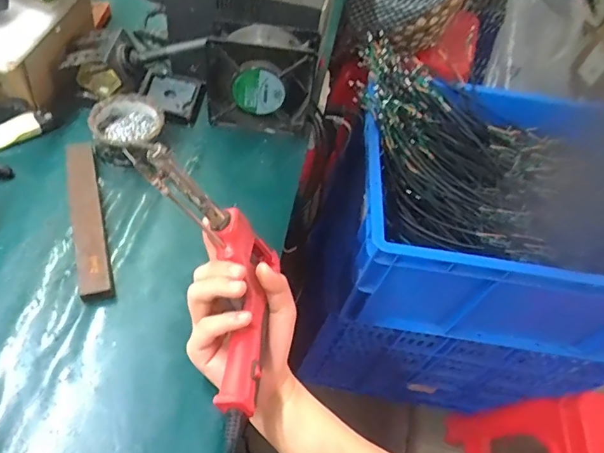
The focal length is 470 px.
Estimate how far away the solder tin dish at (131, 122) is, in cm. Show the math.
Edges: (87, 123), (163, 115)
True size ≈ 8.8 cm
Size in the image = sqrt((163 - 87)^2 + (123 - 115)^2) = 76 px
Depth = focal length * true size / size in the image = 470 * 8.8 / 76 = 54.4 cm
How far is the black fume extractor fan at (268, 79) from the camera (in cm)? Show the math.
Edges: (207, 83), (313, 83)
True size ≈ 12.4 cm
Size in the image = 313 - 207 = 106 px
Depth = focal length * true size / size in the image = 470 * 12.4 / 106 = 55.0 cm
